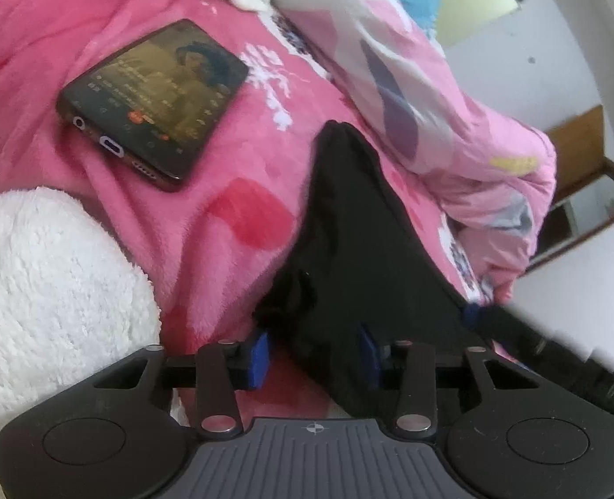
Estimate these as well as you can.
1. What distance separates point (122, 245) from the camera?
12.7 cm
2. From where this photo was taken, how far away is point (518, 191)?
74.1 cm
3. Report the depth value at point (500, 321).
17.7 cm
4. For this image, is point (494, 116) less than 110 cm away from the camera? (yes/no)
yes
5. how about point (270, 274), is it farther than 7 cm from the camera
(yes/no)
yes
